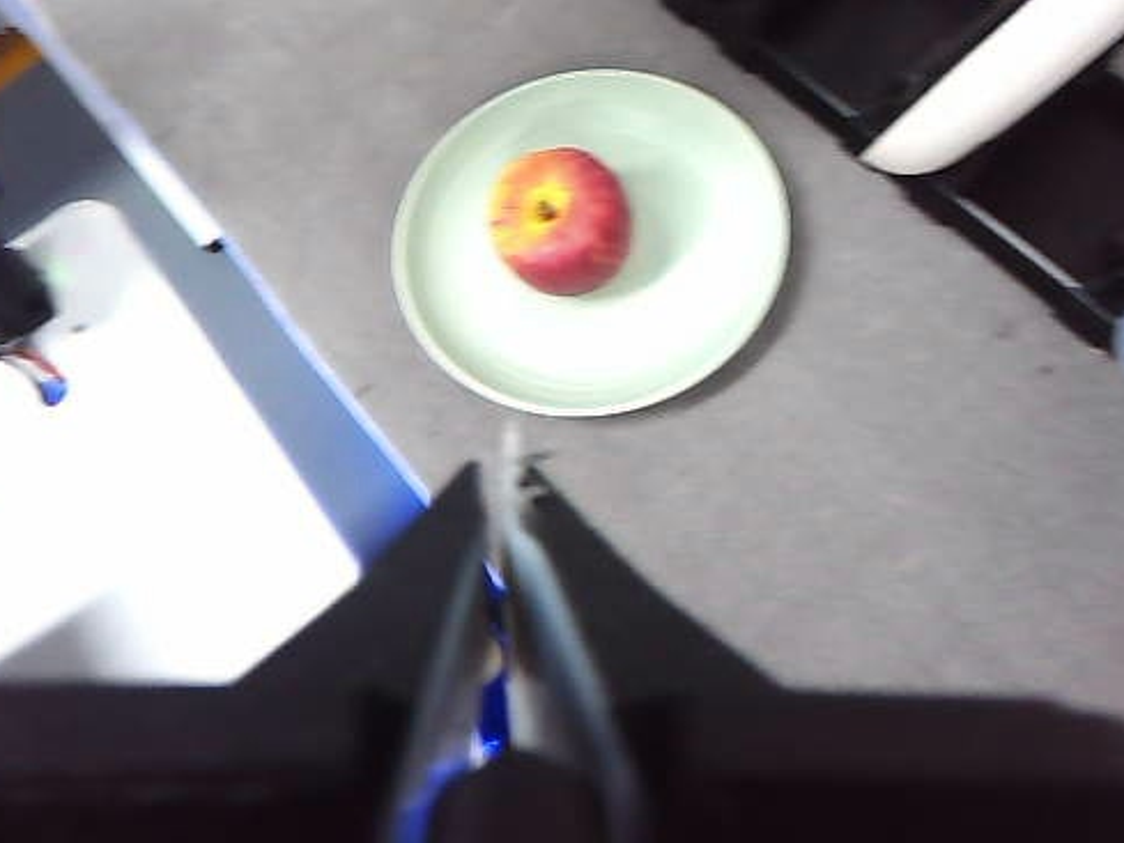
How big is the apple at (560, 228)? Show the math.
True span ≈ 7.2 cm
Opposite edges: (560, 148), (560, 295)
Span in pixels = 295 - 148 = 147 px
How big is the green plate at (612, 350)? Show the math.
True span ≈ 20.1 cm
Opposite edges: (394, 242), (787, 242)
Span in pixels = 787 - 394 = 393 px
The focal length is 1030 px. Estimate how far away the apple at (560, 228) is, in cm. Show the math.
Distance = focal length * true span / span in pixels = 1030 * 7.2 / 147 = 50.4 cm
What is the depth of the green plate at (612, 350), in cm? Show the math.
Distance = focal length * true span / span in pixels = 1030 * 20.1 / 393 = 52.7 cm
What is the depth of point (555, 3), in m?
0.625
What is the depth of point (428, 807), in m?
0.085
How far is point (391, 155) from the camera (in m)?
0.600
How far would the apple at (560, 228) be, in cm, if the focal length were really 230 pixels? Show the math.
Distance = focal length * true span / span in pixels = 230 * 7.2 / 147 = 11.3 cm
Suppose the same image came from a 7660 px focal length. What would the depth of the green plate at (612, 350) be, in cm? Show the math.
Distance = focal length * true span / span in pixels = 7660 * 20.1 / 393 = 391.8 cm
